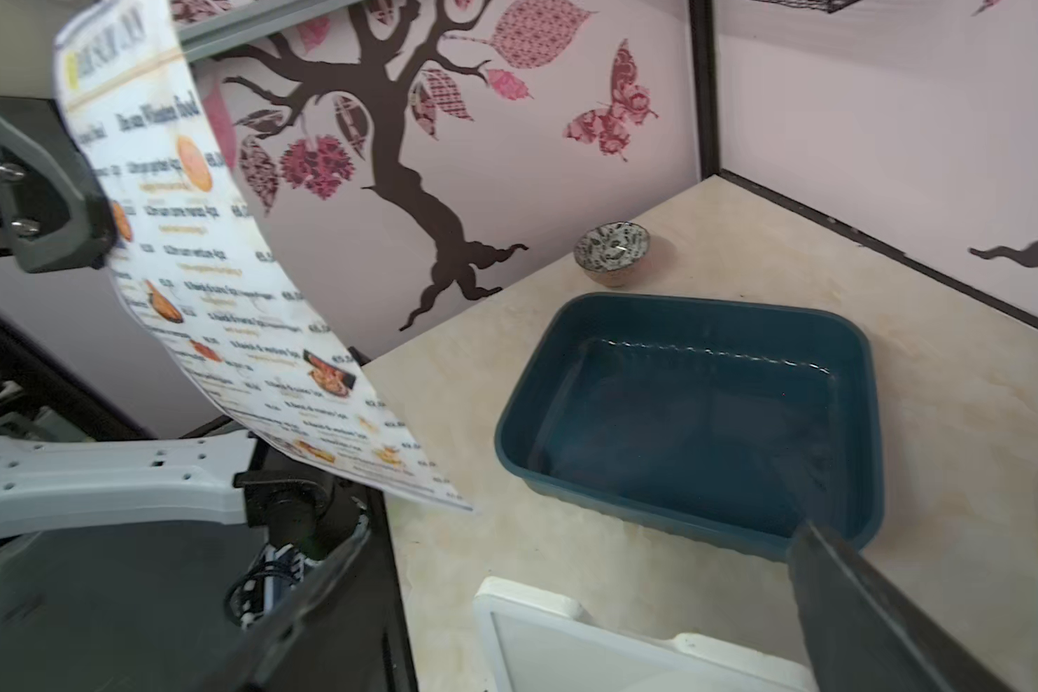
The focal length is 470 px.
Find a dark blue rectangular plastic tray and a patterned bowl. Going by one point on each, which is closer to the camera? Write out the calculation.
Dark blue rectangular plastic tray: pixel (692, 414), depth ≈ 53.1 cm
Patterned bowl: pixel (608, 250), depth ≈ 75.3 cm
Comparison: 53.1 < 75.3
Closer to the camera: dark blue rectangular plastic tray
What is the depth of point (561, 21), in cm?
69.3
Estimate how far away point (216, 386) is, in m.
0.19
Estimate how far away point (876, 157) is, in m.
0.64
